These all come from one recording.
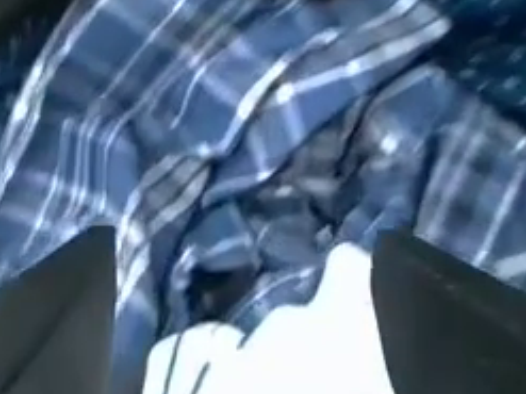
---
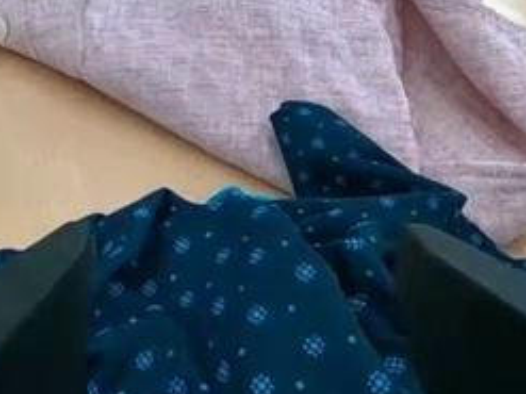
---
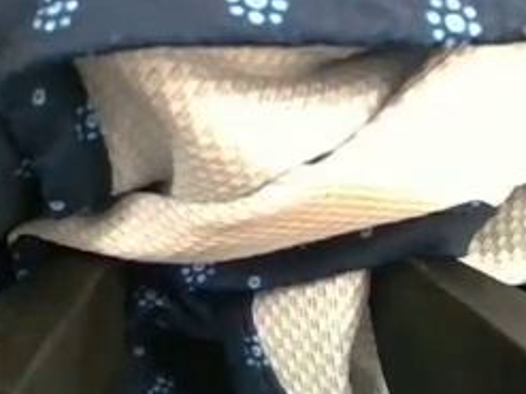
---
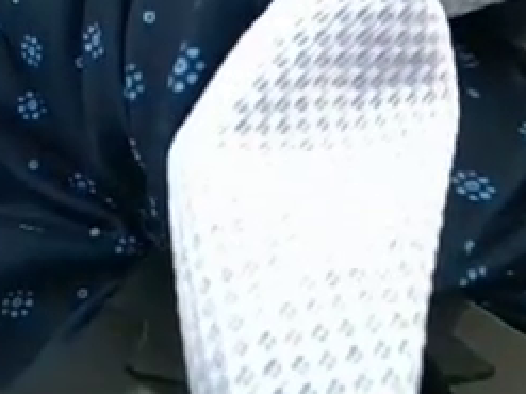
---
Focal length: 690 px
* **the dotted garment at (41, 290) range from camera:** 11.0 cm
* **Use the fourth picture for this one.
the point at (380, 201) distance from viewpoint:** 7.5 cm
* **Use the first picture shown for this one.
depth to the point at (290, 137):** 27.0 cm
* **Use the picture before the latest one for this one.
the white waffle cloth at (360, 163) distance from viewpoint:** 8.0 cm
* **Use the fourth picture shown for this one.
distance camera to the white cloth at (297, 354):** 6.9 cm
